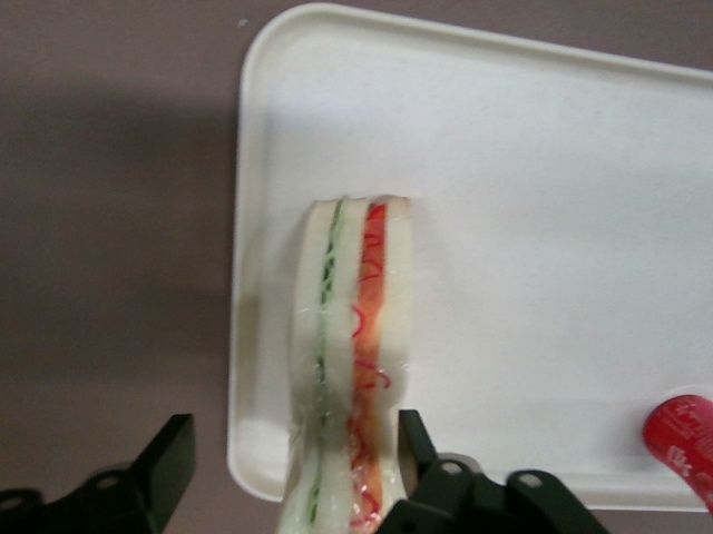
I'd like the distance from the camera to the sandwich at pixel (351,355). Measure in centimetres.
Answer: 15.5
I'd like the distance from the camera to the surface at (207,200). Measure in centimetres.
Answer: 21.0
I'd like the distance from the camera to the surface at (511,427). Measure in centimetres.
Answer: 27.3
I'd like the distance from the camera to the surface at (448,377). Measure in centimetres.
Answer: 25.6
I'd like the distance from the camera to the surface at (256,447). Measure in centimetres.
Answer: 26.1
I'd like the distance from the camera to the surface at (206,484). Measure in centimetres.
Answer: 27.2
